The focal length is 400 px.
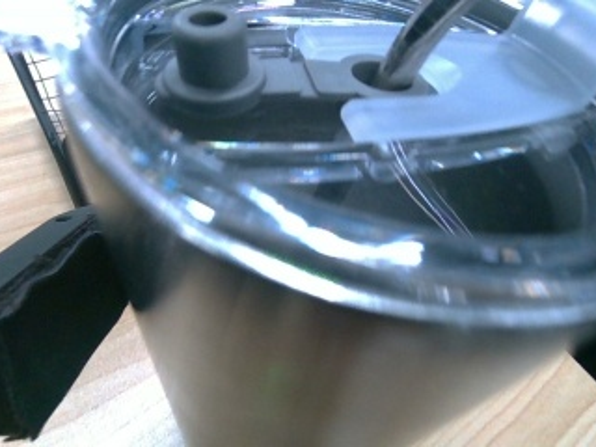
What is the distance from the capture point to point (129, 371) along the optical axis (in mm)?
179

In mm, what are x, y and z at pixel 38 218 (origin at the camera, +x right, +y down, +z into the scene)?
(-145, -3, 223)

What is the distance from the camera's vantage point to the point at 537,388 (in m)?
0.199

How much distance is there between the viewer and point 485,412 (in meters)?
0.188

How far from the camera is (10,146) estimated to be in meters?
0.255

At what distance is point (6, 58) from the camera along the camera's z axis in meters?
0.314

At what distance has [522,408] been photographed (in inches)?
7.54

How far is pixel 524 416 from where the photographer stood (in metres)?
0.189

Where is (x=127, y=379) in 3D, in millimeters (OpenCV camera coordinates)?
(-75, 69, 177)

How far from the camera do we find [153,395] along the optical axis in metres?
0.174

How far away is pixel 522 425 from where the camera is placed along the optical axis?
0.187 metres
